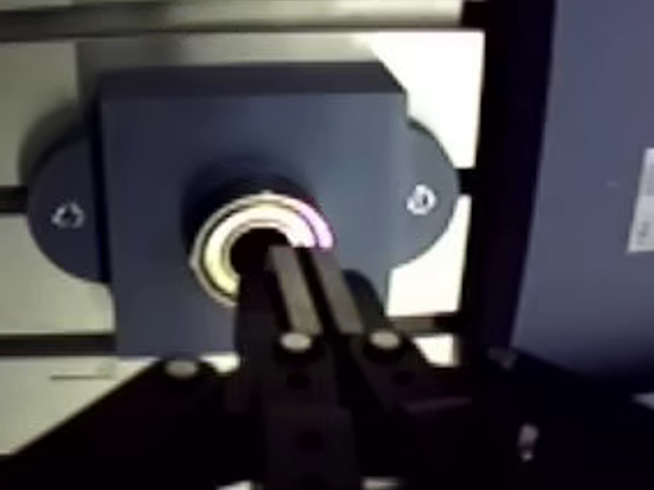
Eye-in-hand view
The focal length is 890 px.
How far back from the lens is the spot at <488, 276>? The camera is separated from the spot at <488, 276> by 26.4 cm.
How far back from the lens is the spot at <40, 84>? The camera is separated from the spot at <40, 84> by 21.8 cm.
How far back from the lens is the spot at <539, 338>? The camera is separated from the spot at <539, 338> by 28.3 cm.
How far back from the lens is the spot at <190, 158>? The camera is separated from the spot at <190, 158> by 21.0 cm.
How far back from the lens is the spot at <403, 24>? The camera is separated from the spot at <403, 24> by 23.5 cm.
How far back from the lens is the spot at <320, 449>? The camera is separated from the spot at <320, 449> by 10.8 cm.
